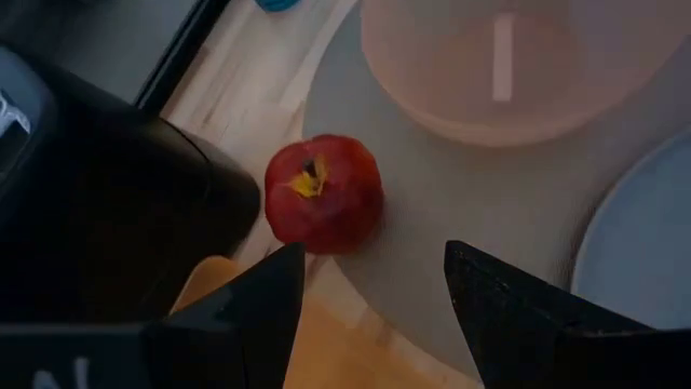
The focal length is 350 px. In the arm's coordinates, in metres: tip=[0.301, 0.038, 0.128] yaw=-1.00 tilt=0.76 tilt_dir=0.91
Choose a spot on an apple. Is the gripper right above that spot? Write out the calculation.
Apple: at (322, 192)
Going straight down, the gripper lands at: (426, 295)
Offset right in the picture ≈ -0.043 m
Offset up in the picture ≈ 0.049 m
Picture right, in the arm's axes = (cos(yaw), sin(yaw)) = (cos(-1.00), sin(-1.00)) = (0.540, -0.841)
Picture up, in the arm's axes = (-sin(yaw), cos(yaw)) = (0.841, 0.540)
Move = offset right * picture right + offset up * picture up = -0.043 * (0.540, -0.841) + 0.049 * (0.841, 0.540) = (0.018, 0.063) m
Goal = tip + move = (0.301, 0.038) + (0.018, 0.063) = (0.319, 0.101) m
Distance to move = sqrt(0.018^2 + 0.063^2) = 0.066 m
Lined up (within 0.02 m)? 0.066 >= 0.02, so no
